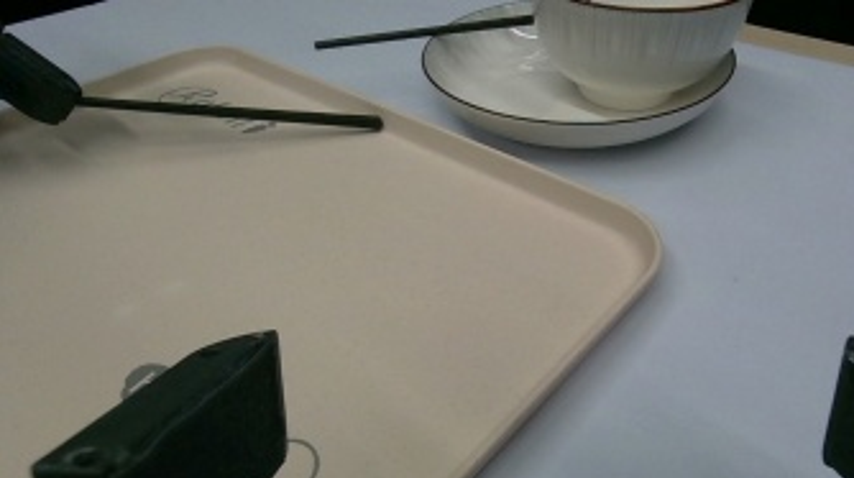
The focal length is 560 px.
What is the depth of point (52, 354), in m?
0.216
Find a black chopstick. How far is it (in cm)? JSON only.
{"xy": [443, 29], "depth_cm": 34.0}
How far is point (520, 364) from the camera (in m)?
0.202
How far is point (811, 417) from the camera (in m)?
0.184
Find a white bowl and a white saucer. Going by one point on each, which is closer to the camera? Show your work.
White bowl: pixel (632, 47), depth ≈ 26.9 cm
White saucer: pixel (489, 70), depth ≈ 35.0 cm
Comparison: 26.9 < 35.0
Answer: white bowl
